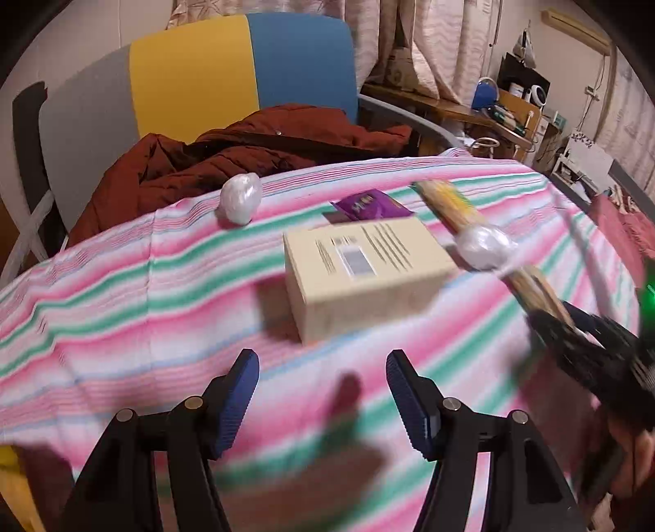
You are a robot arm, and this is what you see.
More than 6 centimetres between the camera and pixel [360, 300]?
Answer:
yes
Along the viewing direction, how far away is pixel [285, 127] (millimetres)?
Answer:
The camera is separated from pixel [285, 127] by 363 millimetres.
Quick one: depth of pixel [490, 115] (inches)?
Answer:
From the viewpoint of this photo, pixel [490, 115] is 43.2 inches away.
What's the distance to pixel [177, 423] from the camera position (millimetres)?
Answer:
The distance between the lens and pixel [177, 423] is 62 millimetres.
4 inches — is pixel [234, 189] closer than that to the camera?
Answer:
no
